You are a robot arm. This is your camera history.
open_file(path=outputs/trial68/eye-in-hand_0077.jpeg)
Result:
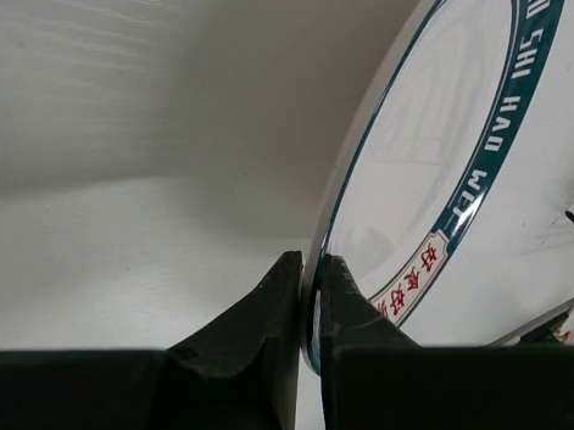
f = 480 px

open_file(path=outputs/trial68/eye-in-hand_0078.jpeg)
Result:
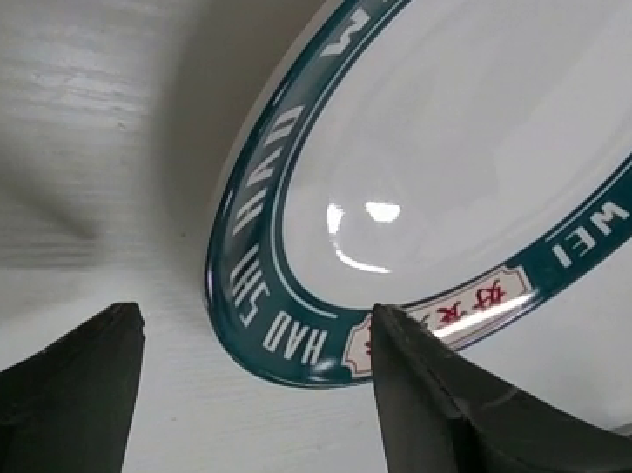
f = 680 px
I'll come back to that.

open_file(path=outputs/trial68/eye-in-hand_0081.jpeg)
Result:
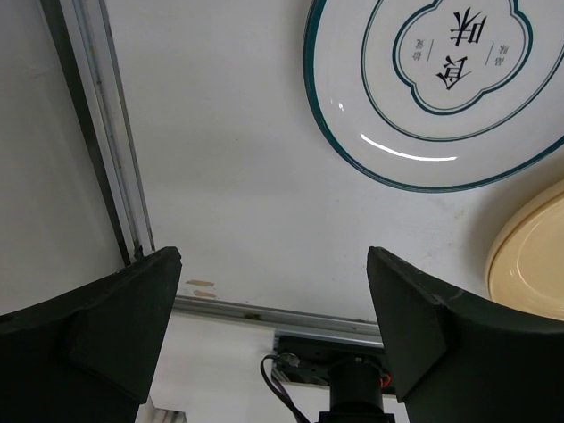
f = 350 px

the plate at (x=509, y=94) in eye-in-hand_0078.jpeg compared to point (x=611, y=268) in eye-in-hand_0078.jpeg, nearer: the plate at (x=509, y=94) in eye-in-hand_0078.jpeg
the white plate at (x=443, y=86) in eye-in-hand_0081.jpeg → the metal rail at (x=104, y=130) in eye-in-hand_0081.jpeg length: 30 cm
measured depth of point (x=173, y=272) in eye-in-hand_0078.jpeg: 16 cm
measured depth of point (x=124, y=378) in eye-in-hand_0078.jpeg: 13 cm
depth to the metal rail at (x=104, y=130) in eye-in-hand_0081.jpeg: 34 cm
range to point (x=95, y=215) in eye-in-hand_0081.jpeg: 39 cm
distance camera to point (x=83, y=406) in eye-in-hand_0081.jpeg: 8 cm
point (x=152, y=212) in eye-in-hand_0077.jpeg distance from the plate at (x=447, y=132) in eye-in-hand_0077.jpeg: 12 cm
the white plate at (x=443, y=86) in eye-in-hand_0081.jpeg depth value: 23 cm
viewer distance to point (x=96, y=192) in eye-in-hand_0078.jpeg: 13 cm
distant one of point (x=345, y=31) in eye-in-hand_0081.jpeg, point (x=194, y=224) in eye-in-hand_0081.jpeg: point (x=194, y=224) in eye-in-hand_0081.jpeg
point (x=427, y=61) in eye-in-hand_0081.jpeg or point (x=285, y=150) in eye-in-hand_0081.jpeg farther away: point (x=285, y=150) in eye-in-hand_0081.jpeg
